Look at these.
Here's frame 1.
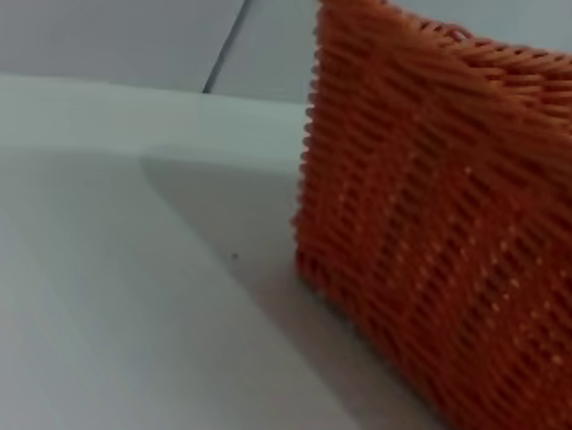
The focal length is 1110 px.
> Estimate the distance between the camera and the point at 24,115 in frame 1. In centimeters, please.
39.2 centimetres
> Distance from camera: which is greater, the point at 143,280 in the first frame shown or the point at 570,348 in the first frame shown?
the point at 143,280 in the first frame shown
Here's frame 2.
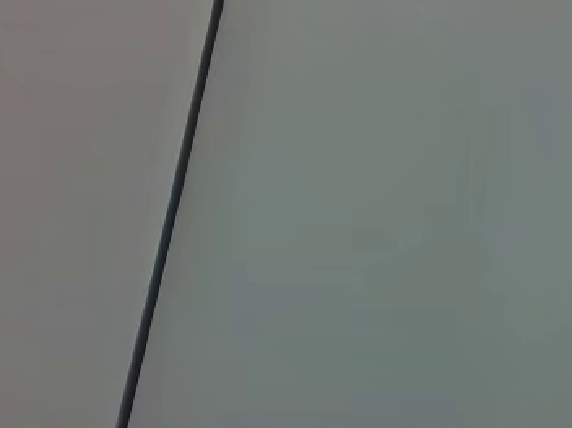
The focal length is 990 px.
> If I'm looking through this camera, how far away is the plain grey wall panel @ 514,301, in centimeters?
38.8 centimetres
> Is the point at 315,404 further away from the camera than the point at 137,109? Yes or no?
no
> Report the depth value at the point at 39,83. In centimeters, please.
39.2 centimetres
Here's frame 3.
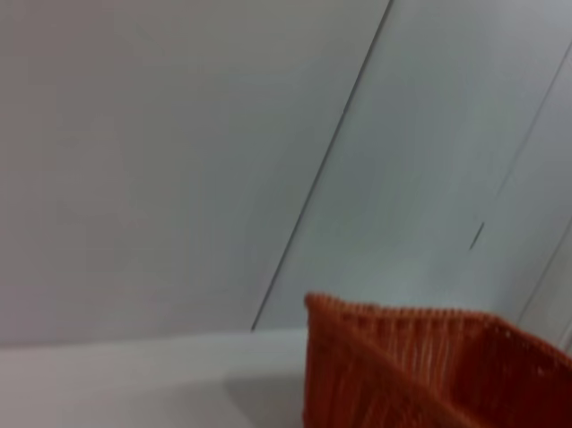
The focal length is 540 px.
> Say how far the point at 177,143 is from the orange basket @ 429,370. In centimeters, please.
29.4 centimetres
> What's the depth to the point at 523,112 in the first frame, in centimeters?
27.9 centimetres
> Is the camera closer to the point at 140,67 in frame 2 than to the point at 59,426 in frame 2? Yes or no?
no
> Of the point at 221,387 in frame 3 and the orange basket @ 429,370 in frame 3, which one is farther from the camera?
the orange basket @ 429,370 in frame 3
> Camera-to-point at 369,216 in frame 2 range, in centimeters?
40.8 centimetres
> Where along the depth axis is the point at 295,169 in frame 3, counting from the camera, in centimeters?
44.5 centimetres
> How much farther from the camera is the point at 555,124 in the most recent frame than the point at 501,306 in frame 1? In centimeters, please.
47.1 centimetres
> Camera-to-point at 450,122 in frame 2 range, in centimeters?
43.4 centimetres
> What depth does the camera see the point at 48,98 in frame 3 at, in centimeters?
29.2 centimetres
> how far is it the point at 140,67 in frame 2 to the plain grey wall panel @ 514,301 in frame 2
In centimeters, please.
19.1 centimetres
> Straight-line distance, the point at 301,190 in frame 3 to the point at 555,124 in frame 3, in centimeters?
48.7 centimetres
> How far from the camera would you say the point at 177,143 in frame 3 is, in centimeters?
35.7 centimetres
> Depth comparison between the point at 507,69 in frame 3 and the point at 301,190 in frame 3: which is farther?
the point at 507,69 in frame 3
